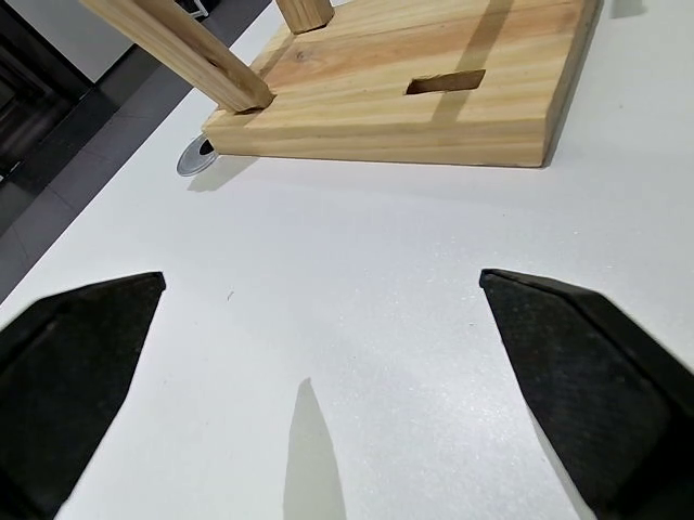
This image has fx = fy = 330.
In terms of distance to the camera, which is greater: the spot at pixel 231,108 or the board located at 434,108?
1: the spot at pixel 231,108 2: the board located at 434,108
Answer: 1
Estimate depth: the spot at pixel 543,88.
1: 21 cm 2: 14 cm 3: 9 cm 4: 33 cm
Answer: 2
What's the front-to-back distance from the spot at pixel 685,347 to the spot at pixel 261,471, relative to the camera?
1: 4 cm 2: 8 cm
Answer: 1
What is the distance between the spot at pixel 543,88 and the board located at 434,108, measured point to point?
1: 44 cm 2: 20 cm 3: 10 cm 4: 5 cm
Answer: 4
I need the actual distance from the spot at pixel 261,471 to the spot at pixel 691,340, not the on-screen one.
1: 4 cm 2: 15 cm 3: 6 cm 4: 9 cm
Answer: 2
